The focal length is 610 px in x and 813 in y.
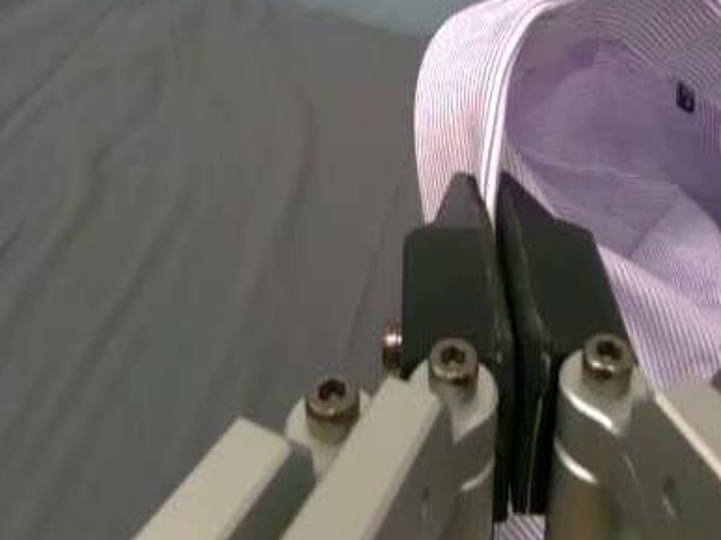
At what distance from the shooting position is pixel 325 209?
1.327 feet

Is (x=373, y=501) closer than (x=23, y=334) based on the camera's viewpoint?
Yes

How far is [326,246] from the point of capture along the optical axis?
0.38 m

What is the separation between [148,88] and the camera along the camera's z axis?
0.48 m

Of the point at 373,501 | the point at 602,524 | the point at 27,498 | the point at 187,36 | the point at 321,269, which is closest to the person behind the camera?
the point at 373,501

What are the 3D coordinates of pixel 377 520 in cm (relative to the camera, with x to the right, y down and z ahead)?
(0.2, 2.0, 6.7)

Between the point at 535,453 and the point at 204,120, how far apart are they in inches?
15.75

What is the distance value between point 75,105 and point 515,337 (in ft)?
1.43

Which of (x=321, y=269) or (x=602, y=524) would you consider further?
(x=321, y=269)

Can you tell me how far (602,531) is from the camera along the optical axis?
0.301 ft

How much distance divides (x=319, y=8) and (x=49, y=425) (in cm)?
43.4

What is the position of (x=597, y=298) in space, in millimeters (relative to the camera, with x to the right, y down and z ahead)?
(41, 4, 102)

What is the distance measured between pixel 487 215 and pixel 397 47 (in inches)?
18.06

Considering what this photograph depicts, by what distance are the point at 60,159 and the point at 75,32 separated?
5.60 inches

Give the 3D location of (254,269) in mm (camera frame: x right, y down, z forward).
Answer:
(-62, -1, 370)

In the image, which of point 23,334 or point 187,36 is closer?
point 23,334

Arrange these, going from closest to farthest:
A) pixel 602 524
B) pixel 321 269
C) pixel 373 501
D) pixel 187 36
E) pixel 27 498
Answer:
pixel 373 501
pixel 602 524
pixel 27 498
pixel 321 269
pixel 187 36

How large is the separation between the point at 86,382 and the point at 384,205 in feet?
0.63

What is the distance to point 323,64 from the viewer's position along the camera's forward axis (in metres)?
0.53

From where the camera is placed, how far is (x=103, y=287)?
35.5cm

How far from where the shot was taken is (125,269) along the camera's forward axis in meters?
0.36

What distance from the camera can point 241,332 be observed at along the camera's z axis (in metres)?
0.34

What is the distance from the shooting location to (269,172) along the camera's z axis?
424mm
